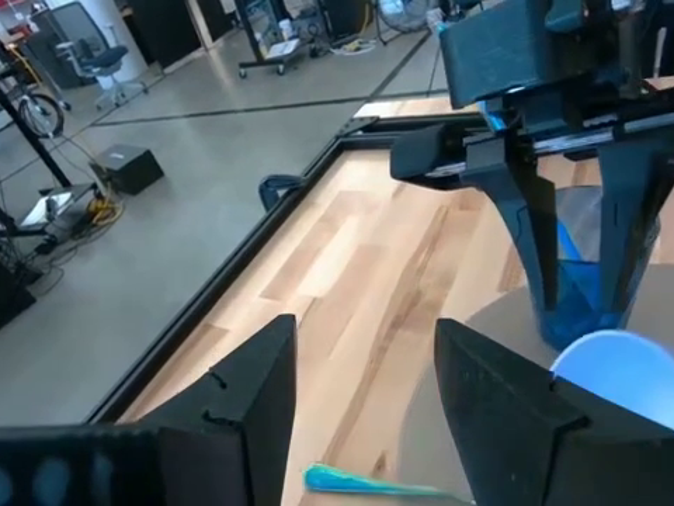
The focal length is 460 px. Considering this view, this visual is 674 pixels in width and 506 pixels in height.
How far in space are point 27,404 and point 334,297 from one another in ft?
6.243

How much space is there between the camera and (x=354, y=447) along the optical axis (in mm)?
361

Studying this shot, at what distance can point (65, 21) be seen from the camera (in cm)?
481.8

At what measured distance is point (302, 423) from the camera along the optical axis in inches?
15.44

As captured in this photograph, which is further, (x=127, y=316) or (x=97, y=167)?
(x=97, y=167)

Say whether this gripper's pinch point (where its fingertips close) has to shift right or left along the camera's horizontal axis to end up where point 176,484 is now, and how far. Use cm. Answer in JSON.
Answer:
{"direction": "left", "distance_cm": 2.3}

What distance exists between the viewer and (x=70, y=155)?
3891mm

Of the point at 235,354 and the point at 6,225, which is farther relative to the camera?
the point at 6,225

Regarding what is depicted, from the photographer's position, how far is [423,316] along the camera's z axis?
44.6cm

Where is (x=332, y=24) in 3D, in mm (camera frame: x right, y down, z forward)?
(-47, -2148, 4280)

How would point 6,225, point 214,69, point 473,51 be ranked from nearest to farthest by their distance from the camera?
point 473,51 < point 6,225 < point 214,69

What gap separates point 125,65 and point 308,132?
3.412 metres

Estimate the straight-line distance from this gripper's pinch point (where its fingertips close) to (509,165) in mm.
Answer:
148

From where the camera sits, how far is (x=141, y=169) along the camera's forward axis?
122.98 inches

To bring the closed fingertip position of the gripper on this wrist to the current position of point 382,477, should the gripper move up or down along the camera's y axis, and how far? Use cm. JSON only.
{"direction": "down", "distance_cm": 14.7}

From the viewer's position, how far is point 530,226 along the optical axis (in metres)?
0.224

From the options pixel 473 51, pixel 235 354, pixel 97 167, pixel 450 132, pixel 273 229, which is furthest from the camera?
pixel 97 167

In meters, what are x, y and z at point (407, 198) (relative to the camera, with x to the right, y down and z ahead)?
(0.094, -0.072, 0.609)

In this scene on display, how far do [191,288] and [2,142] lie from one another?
3.709 meters

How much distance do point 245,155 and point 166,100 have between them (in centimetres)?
229.4

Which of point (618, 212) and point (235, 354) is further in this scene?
point (618, 212)

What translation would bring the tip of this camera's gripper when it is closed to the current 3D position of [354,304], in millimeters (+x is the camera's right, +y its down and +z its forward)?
(11, 35, 379)

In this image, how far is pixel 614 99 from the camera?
200 millimetres

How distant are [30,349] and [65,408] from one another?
550 mm

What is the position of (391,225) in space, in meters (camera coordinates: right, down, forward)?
(0.068, -0.034, 0.576)

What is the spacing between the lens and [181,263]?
90.39 inches

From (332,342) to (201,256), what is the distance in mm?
1973
